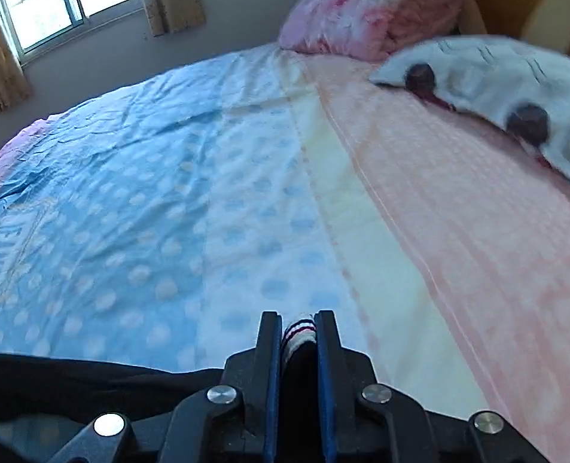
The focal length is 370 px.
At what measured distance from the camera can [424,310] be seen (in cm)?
29.9

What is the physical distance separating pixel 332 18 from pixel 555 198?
0.868 metres

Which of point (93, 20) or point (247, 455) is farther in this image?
point (93, 20)

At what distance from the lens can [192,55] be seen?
6.660ft

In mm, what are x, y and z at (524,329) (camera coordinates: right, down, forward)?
(194, 81, 246)

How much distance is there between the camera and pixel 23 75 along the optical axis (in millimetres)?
1812

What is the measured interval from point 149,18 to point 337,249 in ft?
6.494

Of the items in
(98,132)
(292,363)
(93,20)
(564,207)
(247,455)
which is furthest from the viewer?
(93,20)

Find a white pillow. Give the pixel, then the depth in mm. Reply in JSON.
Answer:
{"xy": [546, 101], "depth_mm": 403}

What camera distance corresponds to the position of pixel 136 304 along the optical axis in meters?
0.414

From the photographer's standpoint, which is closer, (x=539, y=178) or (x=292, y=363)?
(x=292, y=363)

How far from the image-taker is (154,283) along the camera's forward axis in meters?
0.437

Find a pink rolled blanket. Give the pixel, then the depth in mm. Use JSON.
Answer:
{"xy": [373, 12], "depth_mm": 848}

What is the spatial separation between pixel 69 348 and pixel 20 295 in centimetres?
19.7

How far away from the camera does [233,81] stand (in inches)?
38.83

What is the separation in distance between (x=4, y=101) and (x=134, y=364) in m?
2.441

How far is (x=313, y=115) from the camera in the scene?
68.9 cm

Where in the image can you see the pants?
[8, 371]

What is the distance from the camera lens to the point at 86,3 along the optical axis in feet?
5.752

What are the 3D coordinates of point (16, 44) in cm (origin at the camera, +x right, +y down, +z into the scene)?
(-180.7, -123.7, 173.0)
